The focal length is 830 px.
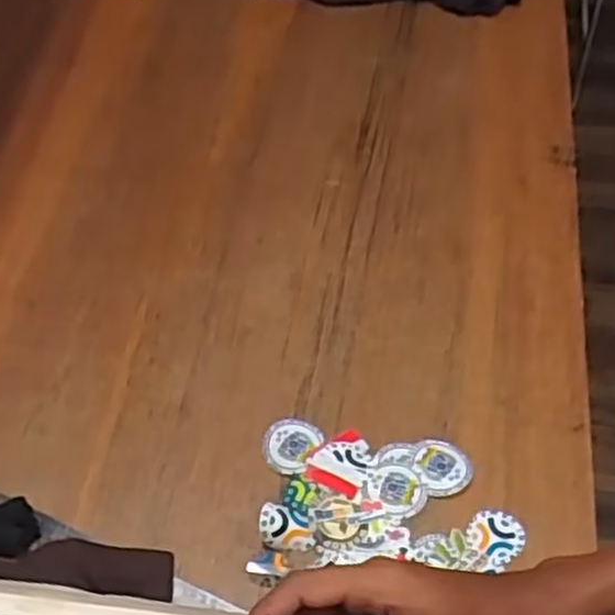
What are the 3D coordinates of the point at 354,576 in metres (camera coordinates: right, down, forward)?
(0.023, 0.130, 0.389)

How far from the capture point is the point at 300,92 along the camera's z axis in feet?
3.740

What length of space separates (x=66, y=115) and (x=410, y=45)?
46.3cm

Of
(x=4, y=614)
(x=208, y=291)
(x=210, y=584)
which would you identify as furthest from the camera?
(x=208, y=291)

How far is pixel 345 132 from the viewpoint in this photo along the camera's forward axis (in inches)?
44.56

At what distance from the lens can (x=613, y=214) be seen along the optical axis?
2041 mm

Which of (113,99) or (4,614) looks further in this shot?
(113,99)

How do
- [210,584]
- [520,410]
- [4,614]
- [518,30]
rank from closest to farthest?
[4,614]
[210,584]
[520,410]
[518,30]

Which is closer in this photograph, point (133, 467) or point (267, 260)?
point (133, 467)

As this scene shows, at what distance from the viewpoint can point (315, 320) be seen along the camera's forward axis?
2.958 ft

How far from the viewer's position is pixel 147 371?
859 millimetres

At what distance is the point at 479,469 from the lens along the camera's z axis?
0.789 m

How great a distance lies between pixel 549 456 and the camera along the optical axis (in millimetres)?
804

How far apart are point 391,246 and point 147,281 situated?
0.274 metres

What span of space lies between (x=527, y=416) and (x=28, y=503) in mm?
492

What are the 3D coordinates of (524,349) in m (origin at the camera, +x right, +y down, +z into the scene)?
(0.231, 0.047, 0.885)

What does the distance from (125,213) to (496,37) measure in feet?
1.851

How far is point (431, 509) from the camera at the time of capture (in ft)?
2.505

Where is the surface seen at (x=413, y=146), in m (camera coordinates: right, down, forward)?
(0.132, -0.191, 1.082)

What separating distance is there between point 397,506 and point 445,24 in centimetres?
74.5

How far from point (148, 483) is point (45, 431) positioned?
0.411 ft

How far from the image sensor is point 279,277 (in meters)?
0.950

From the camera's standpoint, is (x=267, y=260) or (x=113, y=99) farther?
(x=113, y=99)
